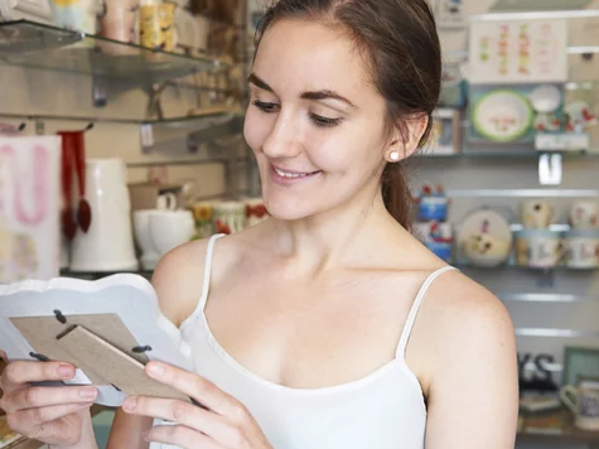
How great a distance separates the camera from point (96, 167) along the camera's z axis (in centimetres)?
206

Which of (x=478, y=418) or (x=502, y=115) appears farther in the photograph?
(x=502, y=115)

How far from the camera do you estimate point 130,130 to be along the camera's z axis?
2582 mm

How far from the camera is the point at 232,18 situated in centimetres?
347

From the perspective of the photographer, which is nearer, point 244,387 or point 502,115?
point 244,387

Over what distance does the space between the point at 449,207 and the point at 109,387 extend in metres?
2.83

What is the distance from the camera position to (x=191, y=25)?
280 centimetres

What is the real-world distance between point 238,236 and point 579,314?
8.55 ft

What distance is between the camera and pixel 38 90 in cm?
208

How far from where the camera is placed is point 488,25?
3440 mm

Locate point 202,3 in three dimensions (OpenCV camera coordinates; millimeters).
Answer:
(-356, -812, 3098)

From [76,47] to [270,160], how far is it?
0.93 m

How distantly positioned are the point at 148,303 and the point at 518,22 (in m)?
2.89

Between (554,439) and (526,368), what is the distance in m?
0.35

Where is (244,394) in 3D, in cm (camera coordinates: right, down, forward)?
(-8, 24, 119)

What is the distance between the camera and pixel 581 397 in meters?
3.39

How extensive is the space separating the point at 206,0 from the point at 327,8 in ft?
6.64

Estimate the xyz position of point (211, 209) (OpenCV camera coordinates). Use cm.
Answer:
(-27, -4, 256)

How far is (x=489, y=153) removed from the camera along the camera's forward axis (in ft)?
11.5

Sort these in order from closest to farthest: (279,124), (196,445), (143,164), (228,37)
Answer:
1. (196,445)
2. (279,124)
3. (143,164)
4. (228,37)

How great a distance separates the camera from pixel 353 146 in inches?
45.2

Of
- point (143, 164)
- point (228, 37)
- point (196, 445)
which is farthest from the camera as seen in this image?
point (228, 37)
